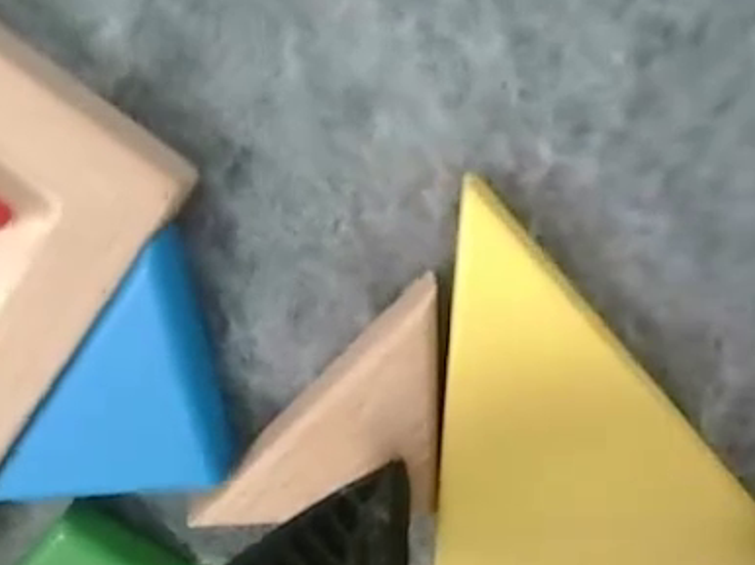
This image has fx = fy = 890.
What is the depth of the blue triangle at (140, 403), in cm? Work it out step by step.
Actual size ≈ 2.4 cm
Edge pixels: (73, 359), (232, 463)
Apparent size = sqrt((232 - 73)^2 + (463 - 359)^2) = 190 px
Depth = focal length * actual size / apparent size = 890 * 2.4 / 190 = 11.2 cm
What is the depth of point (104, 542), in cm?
12.4
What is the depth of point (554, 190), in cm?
10.8
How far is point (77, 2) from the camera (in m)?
0.100
